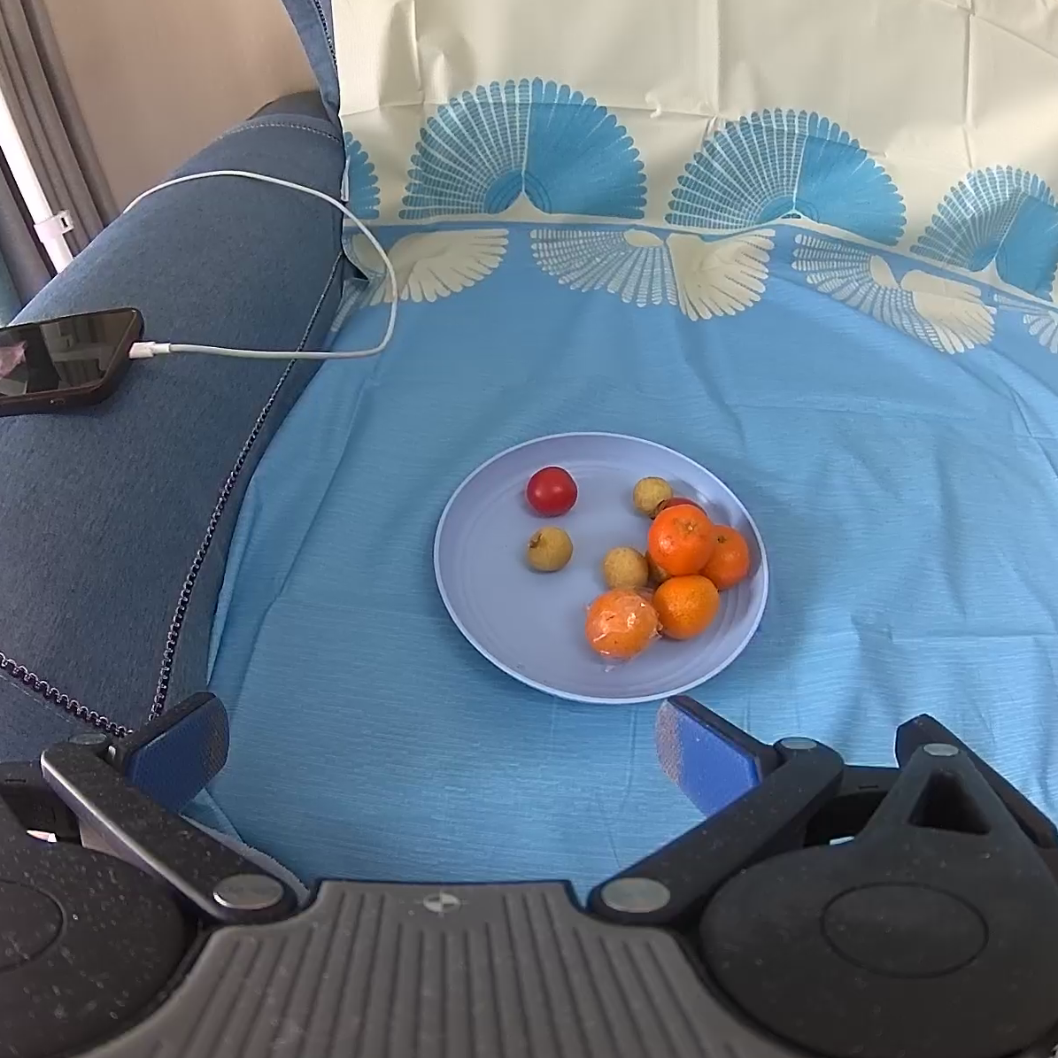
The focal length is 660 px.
Q1. Planning a pinch grasp: is the pale blue plate narrower than the 9 centimetres finger gap?
[A] Yes
[B] No
A1. [B] No

Q2. In this image, which is closer: the red tomato or the black phone?
[A] the red tomato
[B] the black phone
A2. [B] the black phone

